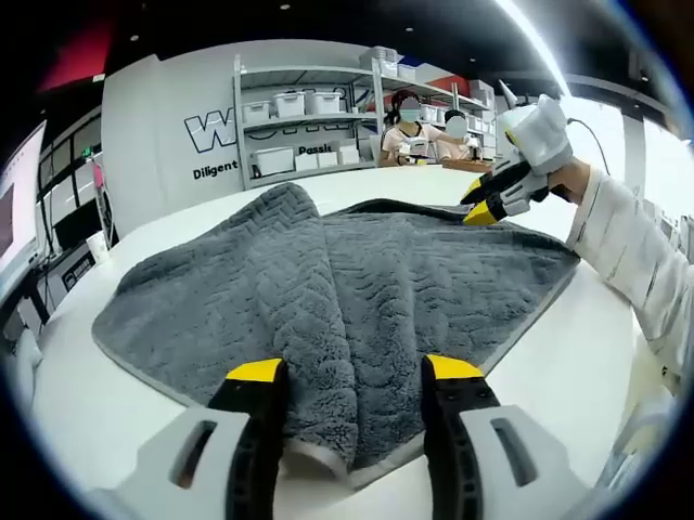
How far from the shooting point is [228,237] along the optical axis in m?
0.28

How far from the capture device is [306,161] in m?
2.21

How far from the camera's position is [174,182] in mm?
1886

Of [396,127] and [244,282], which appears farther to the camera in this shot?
[396,127]

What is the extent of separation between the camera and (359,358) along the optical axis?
0.401 feet

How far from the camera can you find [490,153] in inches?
147.97

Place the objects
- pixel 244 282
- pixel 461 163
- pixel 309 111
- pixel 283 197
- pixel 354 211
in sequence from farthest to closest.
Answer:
1. pixel 309 111
2. pixel 461 163
3. pixel 354 211
4. pixel 283 197
5. pixel 244 282

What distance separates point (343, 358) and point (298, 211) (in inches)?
9.82

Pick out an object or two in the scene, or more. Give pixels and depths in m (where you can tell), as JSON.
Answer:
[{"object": "bench", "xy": [163, 233], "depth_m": 0.480}, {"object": "grey towel", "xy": [358, 271]}, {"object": "white table", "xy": [564, 347]}]

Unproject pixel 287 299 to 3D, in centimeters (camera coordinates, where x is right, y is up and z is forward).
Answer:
(-4.5, -2.8, 15.8)

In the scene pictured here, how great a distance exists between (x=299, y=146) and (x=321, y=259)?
2793 mm

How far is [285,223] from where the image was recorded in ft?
1.00

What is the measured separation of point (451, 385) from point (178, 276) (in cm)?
29.7

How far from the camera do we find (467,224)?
279 millimetres

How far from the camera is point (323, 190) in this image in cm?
67.5

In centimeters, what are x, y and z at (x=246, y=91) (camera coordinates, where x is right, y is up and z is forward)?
(-119.7, 193.1, 189.3)

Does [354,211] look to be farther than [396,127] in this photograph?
No

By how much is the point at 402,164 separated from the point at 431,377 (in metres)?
1.50
